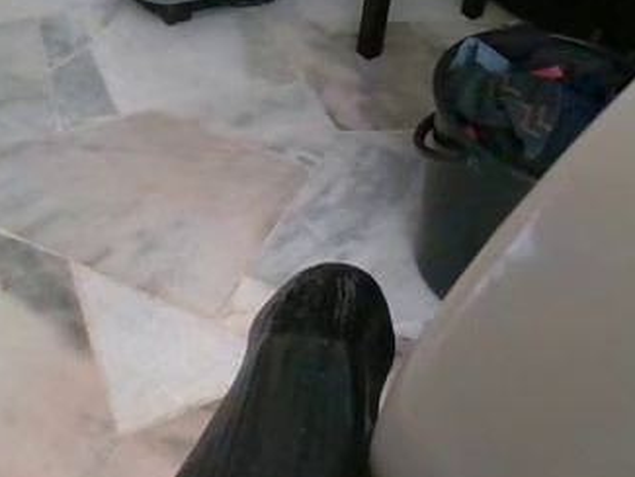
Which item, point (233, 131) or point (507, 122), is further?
point (233, 131)

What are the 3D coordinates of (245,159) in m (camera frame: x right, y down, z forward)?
(-0.103, -0.111, 1.132)

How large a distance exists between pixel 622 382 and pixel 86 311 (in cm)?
91.1

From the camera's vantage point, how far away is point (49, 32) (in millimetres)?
1294

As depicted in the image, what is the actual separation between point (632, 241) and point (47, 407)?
85.1 centimetres

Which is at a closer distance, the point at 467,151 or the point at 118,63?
the point at 467,151

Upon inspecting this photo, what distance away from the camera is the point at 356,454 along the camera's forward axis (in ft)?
0.21

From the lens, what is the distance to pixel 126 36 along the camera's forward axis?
51.37 inches

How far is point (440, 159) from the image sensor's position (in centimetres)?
86.9

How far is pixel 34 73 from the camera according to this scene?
4.003 ft

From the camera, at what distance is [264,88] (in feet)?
4.10

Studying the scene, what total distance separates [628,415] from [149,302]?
0.91 meters

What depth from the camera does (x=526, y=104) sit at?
2.748ft

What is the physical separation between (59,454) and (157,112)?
21.94 inches

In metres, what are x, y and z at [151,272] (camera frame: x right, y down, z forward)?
(-0.204, 0.043, 0.972)

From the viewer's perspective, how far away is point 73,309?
92.5cm

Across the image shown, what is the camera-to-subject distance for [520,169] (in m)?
0.79

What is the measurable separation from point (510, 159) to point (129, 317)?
0.47 meters

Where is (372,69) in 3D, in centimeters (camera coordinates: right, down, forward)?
(9.0, -27.6, 131.0)
